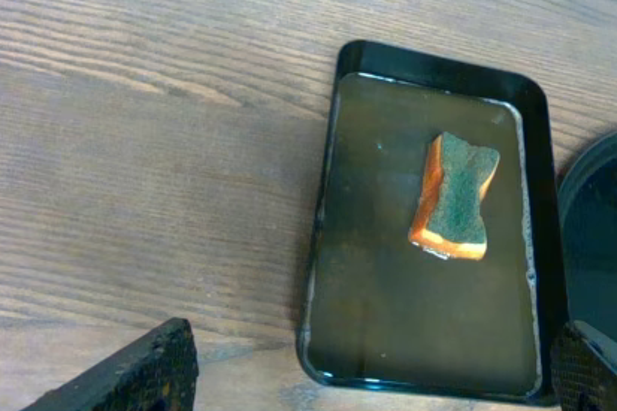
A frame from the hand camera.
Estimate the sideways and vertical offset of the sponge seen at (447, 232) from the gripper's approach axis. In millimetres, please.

53mm to the right, 122mm down.

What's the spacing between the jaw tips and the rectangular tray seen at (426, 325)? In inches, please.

~10.5in.

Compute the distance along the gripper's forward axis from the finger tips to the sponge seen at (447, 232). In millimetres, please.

~230mm.

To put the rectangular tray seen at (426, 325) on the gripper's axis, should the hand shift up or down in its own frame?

Down.

